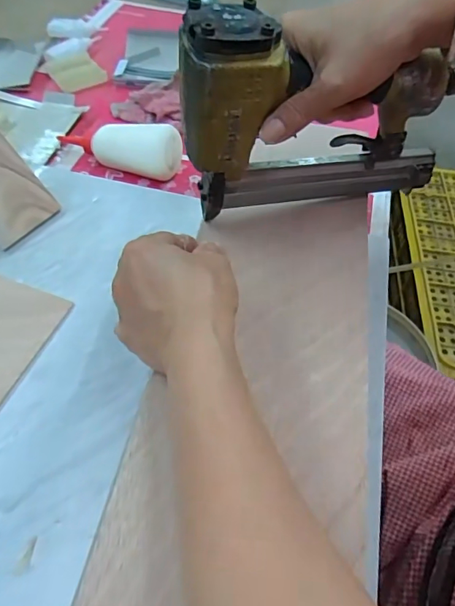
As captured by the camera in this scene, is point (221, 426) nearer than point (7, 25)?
Yes

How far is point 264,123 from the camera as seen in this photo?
1.022 ft

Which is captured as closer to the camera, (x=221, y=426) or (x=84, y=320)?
(x=221, y=426)

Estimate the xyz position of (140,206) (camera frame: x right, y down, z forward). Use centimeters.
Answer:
(-9.5, -10.8, 51.8)

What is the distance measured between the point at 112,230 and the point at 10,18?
2.047 feet

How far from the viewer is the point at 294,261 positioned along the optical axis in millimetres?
386

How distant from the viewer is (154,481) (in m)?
0.288

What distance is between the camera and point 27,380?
1.316ft

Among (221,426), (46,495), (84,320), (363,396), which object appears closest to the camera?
(221,426)

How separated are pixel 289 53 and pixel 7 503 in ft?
1.176

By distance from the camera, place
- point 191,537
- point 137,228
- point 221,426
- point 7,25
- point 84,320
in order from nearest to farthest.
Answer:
1. point 191,537
2. point 221,426
3. point 84,320
4. point 137,228
5. point 7,25

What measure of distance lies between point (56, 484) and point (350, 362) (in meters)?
0.223

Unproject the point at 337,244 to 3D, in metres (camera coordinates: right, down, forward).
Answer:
(0.093, -0.050, 0.399)

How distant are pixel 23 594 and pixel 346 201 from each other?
0.368 meters

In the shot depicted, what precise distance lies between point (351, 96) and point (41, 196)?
342mm

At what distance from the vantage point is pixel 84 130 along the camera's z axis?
627 millimetres

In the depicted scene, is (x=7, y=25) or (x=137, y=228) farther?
(x=7, y=25)

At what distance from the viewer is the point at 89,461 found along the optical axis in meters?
0.373

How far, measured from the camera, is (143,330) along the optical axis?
30.6 centimetres

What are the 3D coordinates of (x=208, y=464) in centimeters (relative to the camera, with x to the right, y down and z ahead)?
(-0.8, 6.8, 22.0)

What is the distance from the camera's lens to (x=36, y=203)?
0.492 m

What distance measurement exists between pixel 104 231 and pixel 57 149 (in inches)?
7.22

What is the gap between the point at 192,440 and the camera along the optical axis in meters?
0.226
